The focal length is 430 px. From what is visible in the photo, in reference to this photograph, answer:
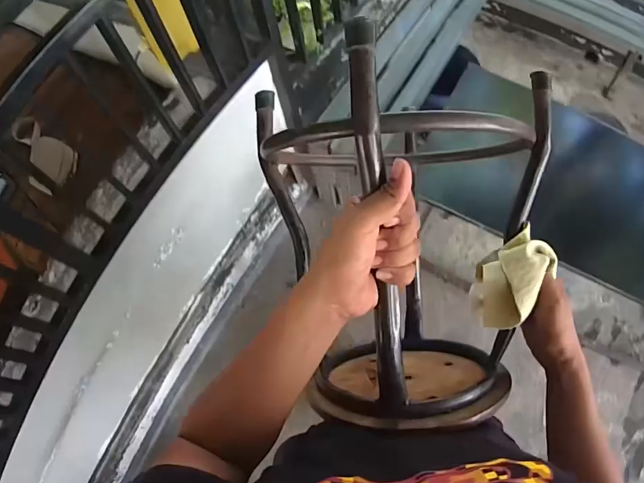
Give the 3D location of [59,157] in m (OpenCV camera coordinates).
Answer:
(-0.840, -0.236, 1.142)

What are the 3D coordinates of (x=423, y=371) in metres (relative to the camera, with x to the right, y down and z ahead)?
(0.130, 0.175, 0.539)

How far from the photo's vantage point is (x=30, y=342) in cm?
75.4

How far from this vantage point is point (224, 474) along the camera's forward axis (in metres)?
0.358

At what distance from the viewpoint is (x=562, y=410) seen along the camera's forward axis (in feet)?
1.382

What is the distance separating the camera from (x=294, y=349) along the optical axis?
0.370m

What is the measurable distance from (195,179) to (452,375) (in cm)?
74.7

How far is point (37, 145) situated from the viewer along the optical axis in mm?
1254

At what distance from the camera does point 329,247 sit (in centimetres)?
34.3

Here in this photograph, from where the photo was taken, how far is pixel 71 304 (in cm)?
76.1

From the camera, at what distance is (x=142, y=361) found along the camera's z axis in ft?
3.919

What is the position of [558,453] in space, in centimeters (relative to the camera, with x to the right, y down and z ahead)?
(27.8, 27.3, 41.9)

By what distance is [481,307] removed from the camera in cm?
46.7
